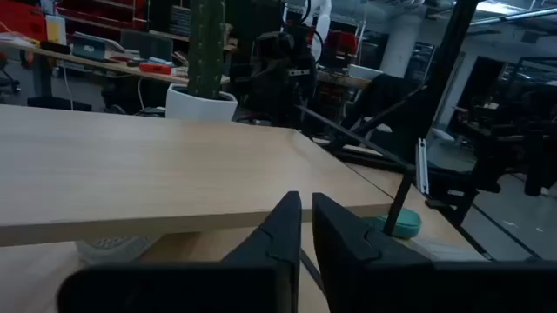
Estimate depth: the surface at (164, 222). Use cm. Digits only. 17
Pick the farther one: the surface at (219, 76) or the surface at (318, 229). surface at (219, 76)
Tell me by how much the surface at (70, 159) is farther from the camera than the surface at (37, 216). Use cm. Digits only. 6
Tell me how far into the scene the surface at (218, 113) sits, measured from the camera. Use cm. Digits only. 54
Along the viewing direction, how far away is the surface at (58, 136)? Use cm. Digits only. 24
